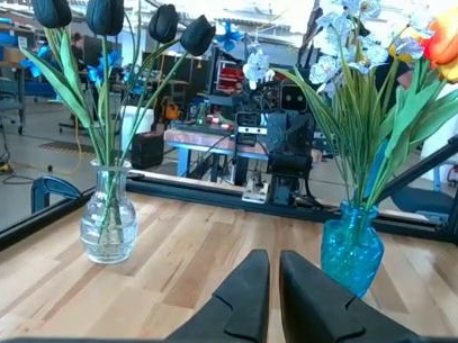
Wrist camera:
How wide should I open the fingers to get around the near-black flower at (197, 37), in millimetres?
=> 43
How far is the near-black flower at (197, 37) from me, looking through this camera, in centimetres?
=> 45.6
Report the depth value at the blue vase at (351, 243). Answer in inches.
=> 16.3
